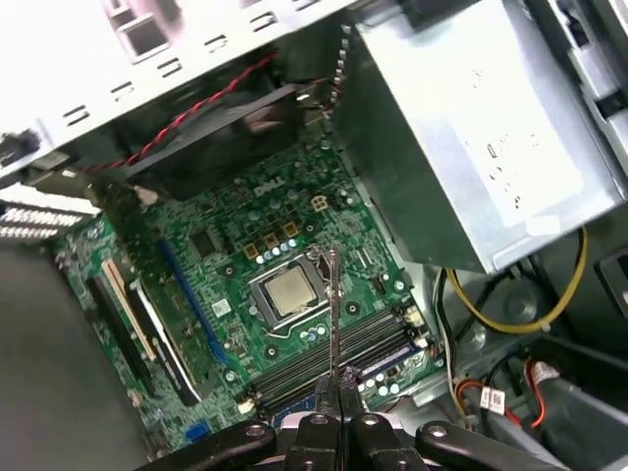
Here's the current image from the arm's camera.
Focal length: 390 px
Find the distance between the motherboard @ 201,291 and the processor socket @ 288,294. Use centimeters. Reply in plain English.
Roughly 7.2cm in a straight line.

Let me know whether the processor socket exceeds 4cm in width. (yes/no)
Yes.

